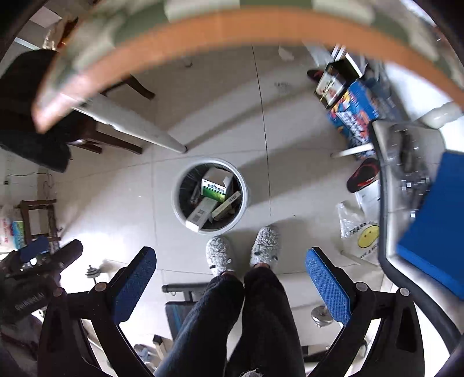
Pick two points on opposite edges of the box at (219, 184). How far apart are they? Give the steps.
Physical span ≈ 10.0 cm
Endpoints: (202, 178), (230, 189)
Apparent span = √((230 − 202)² + (189 − 178)²) = 30 px
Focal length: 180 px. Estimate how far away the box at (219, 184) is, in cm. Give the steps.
Depth = focal length × physical span / apparent span = 180 × 10.0 / 30 = 60.0 cm
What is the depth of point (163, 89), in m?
0.88
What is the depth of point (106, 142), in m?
0.63
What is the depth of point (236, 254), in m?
0.82
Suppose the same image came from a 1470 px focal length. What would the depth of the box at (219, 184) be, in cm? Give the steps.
Depth = focal length × physical span / apparent span = 1470 × 10.0 / 30 = 490.0 cm
